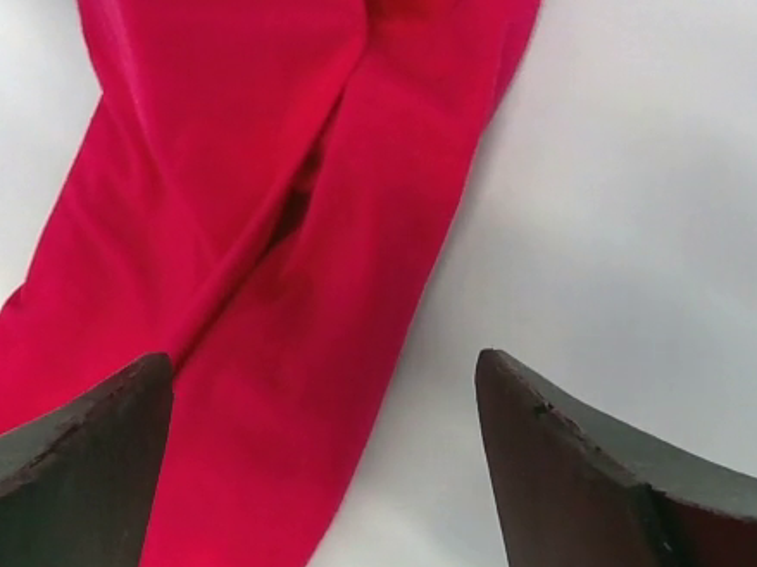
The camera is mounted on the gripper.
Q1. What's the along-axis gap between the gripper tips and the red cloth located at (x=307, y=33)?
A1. 9.7 cm

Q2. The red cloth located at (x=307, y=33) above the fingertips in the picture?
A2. Yes

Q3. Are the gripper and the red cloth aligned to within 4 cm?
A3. Yes

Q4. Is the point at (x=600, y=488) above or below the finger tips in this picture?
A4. Below

